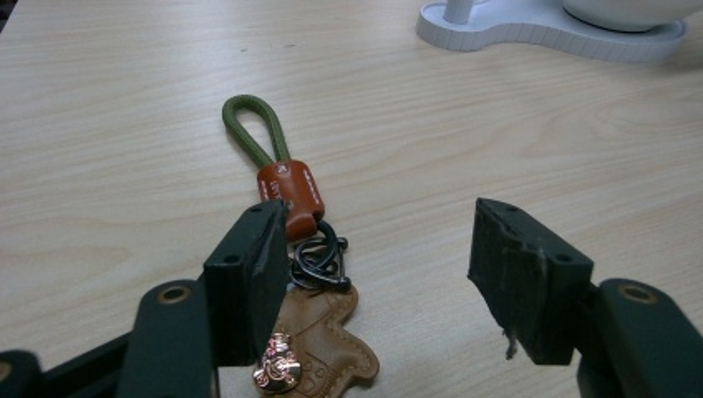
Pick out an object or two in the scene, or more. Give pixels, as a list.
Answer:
- keychain [290,249]

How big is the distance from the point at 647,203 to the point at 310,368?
0.188 m

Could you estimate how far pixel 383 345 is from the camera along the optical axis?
0.127m

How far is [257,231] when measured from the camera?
0.080 metres

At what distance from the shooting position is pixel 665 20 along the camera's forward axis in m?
0.272

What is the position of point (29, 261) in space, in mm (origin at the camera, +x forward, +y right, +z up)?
(137, -124, -24)

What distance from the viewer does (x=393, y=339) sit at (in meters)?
0.129

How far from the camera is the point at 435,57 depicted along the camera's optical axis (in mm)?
269

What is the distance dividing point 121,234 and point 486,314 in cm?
15.0

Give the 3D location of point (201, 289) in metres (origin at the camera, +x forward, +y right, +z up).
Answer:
(0.067, -0.028, -0.017)

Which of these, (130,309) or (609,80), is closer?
(130,309)

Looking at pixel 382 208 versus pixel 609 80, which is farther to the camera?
pixel 609 80

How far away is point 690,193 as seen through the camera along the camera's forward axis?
193 millimetres

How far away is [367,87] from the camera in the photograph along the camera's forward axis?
0.769ft

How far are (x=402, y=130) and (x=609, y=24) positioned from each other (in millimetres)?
219

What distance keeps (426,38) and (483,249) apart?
0.776ft

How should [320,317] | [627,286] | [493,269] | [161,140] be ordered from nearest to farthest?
[627,286]
[493,269]
[320,317]
[161,140]

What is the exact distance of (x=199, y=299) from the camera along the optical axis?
0.065m
